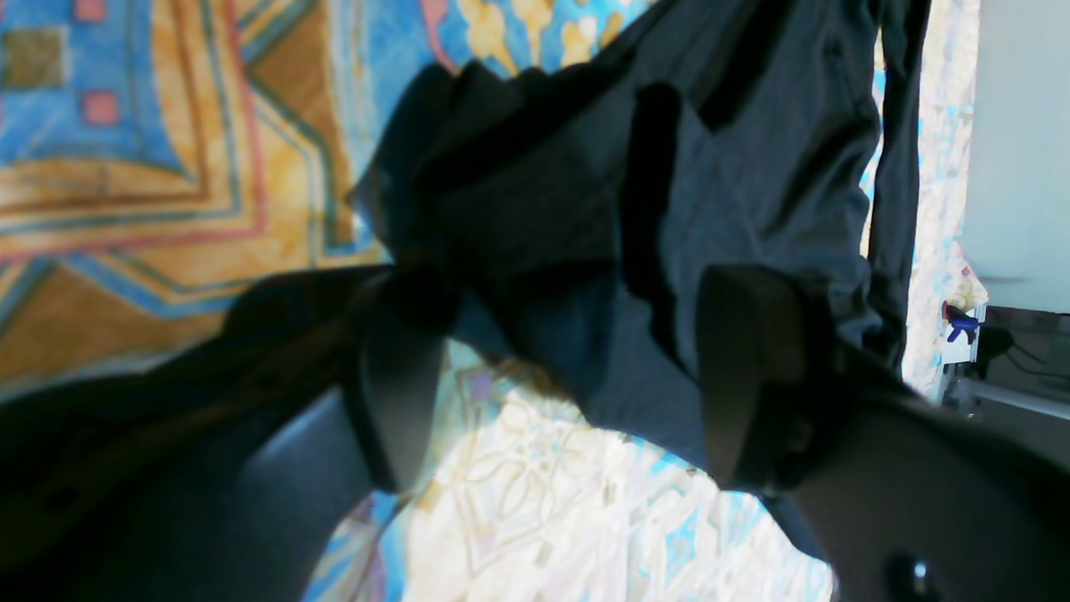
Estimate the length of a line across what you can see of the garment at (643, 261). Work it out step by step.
Actual size ≈ 13.3 cm
Edges: (643, 17), (643, 437)
Apparent size = 437 − 17 = 420 px
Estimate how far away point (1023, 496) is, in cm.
5.2
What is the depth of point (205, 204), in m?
0.081
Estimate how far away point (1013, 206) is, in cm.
84.5
